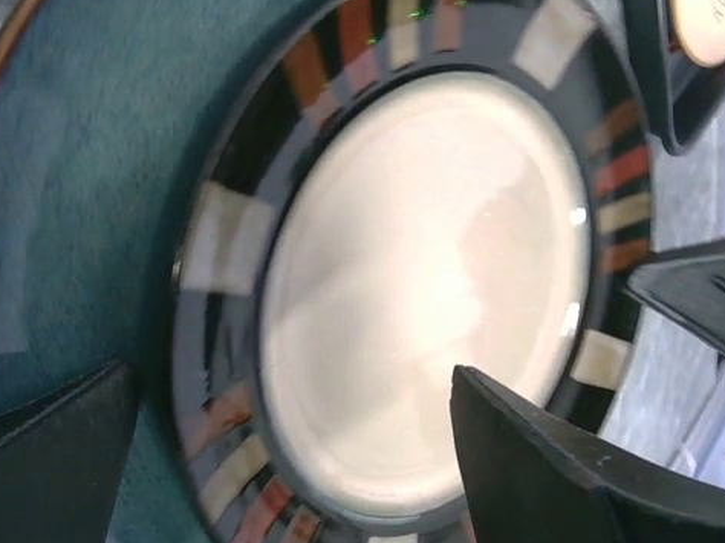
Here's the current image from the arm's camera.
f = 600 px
distance from the surface at (559,159) to the surface at (233,260) (m): 0.147
closer one (the surface at (678,377), the surface at (559,159)): surface at (559,159)
depth to the surface at (60,54) (m): 0.125
the surface at (233,260) camera distance (m): 0.151
the surface at (294,45) depth (m): 0.148
direct distance the surface at (294,45)–the surface at (549,398) (m): 0.189
